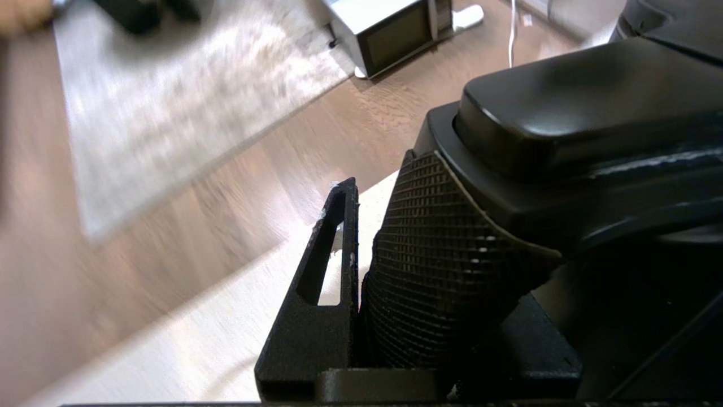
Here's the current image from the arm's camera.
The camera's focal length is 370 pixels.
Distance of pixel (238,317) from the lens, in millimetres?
About 475 millimetres.
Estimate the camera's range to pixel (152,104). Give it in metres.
About 2.205 metres.
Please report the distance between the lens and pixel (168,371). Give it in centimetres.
About 46.4 centimetres.
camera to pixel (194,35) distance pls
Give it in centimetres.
About 243.9 centimetres.
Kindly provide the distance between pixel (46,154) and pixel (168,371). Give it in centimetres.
About 251.2 centimetres.
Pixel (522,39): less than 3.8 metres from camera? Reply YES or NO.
YES.
